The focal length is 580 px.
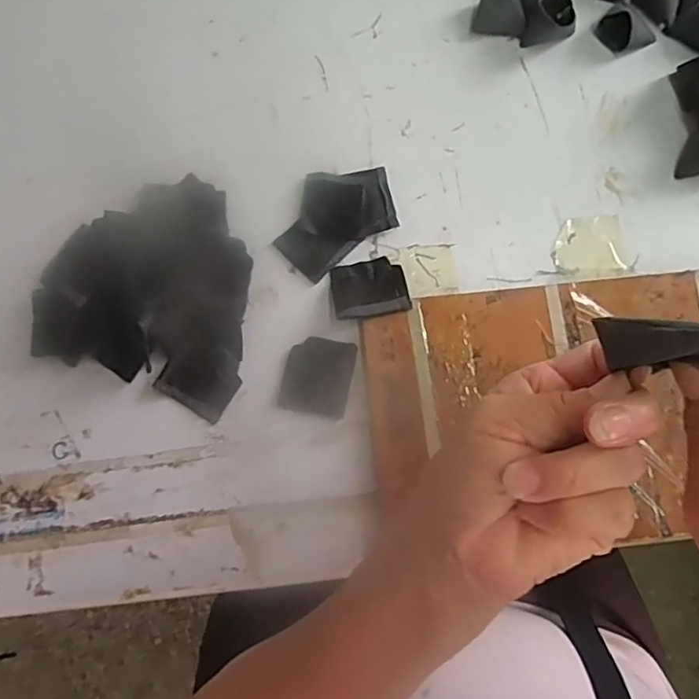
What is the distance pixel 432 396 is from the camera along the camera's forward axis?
1.342ft

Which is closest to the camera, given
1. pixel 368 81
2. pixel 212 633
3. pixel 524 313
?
pixel 524 313

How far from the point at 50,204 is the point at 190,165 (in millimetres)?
115

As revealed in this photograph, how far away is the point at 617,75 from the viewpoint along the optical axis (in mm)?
458

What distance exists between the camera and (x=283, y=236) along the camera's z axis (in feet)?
1.461

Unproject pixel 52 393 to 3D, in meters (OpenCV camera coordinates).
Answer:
(-0.216, 0.030, 0.435)

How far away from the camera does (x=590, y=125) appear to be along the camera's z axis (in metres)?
0.452

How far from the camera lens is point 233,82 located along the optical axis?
0.473m

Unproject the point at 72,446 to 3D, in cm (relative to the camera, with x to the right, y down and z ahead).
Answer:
(-19.8, 6.8, 42.9)

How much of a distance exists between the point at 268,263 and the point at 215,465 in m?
0.154

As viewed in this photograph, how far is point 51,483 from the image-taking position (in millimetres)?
427

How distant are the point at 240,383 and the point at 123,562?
144 millimetres

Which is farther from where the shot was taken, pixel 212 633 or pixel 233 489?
pixel 212 633

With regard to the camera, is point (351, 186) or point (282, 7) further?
point (282, 7)

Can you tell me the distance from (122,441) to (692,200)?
0.467 meters

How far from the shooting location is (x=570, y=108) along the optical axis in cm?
45.4

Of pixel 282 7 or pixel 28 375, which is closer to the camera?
pixel 28 375

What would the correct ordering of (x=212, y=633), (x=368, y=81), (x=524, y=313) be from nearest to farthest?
(x=524, y=313) → (x=368, y=81) → (x=212, y=633)

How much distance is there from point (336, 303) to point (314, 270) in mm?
32

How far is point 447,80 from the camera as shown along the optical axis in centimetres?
46.4

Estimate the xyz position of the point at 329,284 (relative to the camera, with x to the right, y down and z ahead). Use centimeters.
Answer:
(-1.5, -5.1, 43.7)

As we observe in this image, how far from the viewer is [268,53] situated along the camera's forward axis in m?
0.477

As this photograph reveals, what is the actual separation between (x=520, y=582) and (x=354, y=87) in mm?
397
